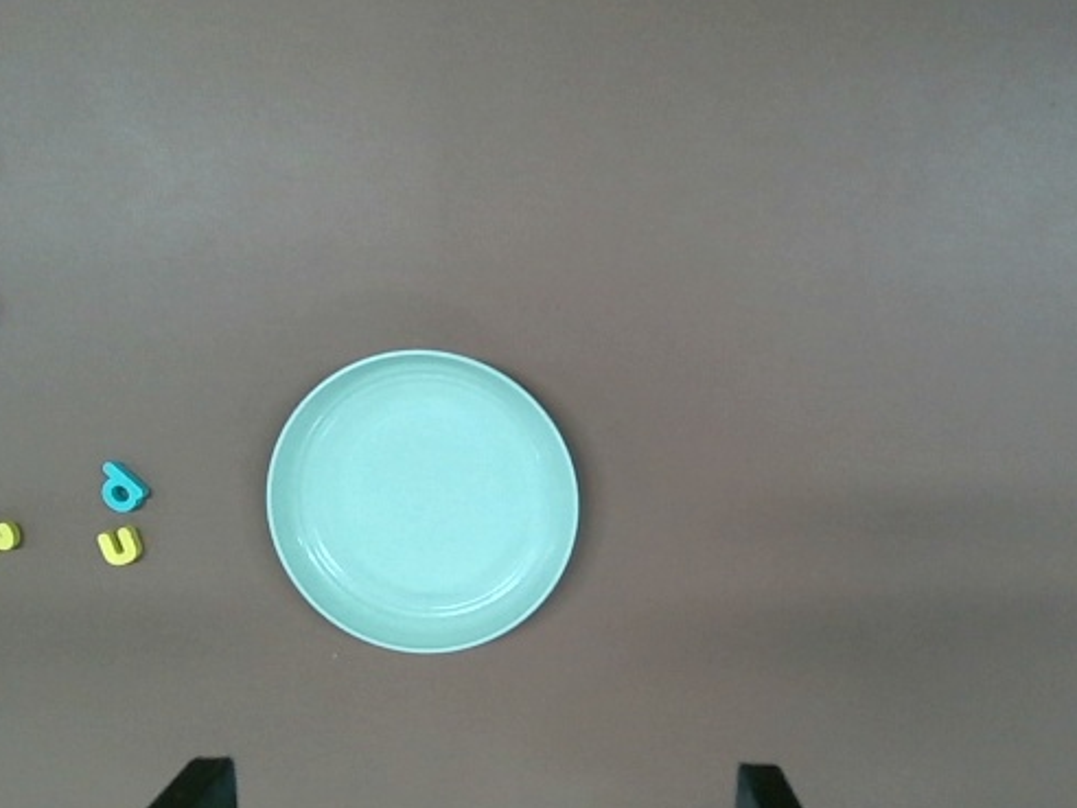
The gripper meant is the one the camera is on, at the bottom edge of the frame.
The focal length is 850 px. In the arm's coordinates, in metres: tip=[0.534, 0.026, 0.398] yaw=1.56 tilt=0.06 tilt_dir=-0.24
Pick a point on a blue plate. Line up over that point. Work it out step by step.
Blue plate: pixel (421, 476)
Going straight down, the gripper lands at: (536, 462)
Error right in the image ≈ -0.075 m
Error up in the image ≈ -0.010 m
Image right, in the arm's axes = (cos(yaw), sin(yaw)) = (cos(1.56), sin(1.56)) = (0.011, 1.000)
Image up, in the arm's axes = (-sin(yaw), cos(yaw)) = (-1.000, 0.011)
Move = error right × image right + error up × image up = -0.075 × (0.011, 1.000) + (-0.010) × (-1.000, 0.011) = (0.009, -0.075) m
New position = tip + move = (0.534, 0.026) + (0.009, -0.075) = (0.543, -0.049) m
Length of the move = √(0.009² + (-0.075)²) = 0.076 m
Lined up before moving (within 0.02 m)? 0.076 ≥ 0.02, so no
